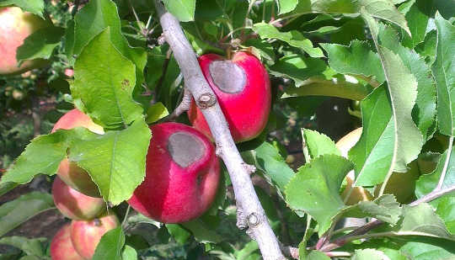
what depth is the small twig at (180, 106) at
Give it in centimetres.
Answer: 60.3 centimetres
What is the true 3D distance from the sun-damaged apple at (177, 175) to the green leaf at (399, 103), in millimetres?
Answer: 173 millimetres
